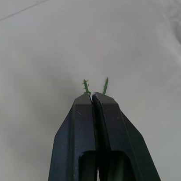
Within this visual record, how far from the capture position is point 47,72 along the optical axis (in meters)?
0.158

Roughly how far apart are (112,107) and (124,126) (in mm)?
10

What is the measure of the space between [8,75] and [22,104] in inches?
1.25

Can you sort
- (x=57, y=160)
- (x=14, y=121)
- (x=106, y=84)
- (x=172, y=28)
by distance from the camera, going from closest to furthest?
(x=57, y=160) < (x=14, y=121) < (x=106, y=84) < (x=172, y=28)

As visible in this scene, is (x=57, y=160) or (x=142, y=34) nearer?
(x=57, y=160)

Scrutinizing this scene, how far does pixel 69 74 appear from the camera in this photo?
0.162 metres

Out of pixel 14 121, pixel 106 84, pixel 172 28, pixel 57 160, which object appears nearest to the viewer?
pixel 57 160

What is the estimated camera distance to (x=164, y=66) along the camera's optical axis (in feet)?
0.653

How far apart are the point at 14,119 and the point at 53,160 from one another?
0.087 m

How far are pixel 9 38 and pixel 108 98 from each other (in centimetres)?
13.4

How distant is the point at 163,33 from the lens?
22.0 centimetres

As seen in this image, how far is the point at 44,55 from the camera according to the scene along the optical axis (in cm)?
16.6

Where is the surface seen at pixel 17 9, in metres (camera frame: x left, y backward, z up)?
(0.081, -0.182, 0.090)

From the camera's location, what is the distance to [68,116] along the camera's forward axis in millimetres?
71

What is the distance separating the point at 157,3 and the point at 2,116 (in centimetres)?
23.9

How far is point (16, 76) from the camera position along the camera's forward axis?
0.494 feet

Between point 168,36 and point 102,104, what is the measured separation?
7.30 inches

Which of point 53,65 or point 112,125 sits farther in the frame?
point 53,65

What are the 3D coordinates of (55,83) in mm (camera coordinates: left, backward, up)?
(32, -155, 7)

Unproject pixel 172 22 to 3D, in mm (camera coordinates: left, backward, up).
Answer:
(-107, -231, 90)

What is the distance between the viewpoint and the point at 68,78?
6.29 inches

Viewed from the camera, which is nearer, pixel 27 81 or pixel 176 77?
pixel 27 81

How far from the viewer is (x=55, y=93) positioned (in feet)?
0.493
